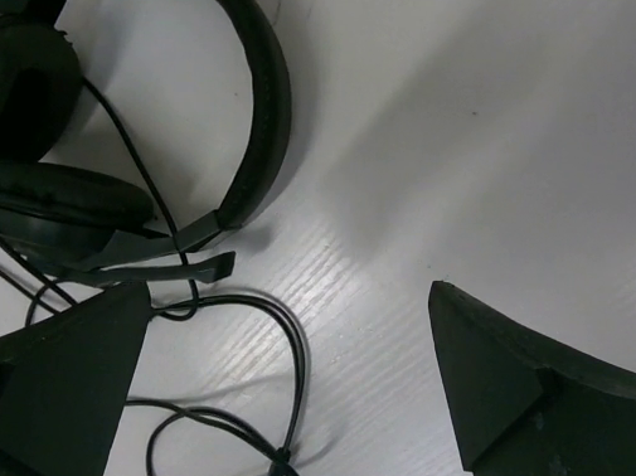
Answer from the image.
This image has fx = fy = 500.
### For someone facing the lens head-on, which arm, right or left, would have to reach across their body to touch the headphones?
Left

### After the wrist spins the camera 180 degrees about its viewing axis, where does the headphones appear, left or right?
Right

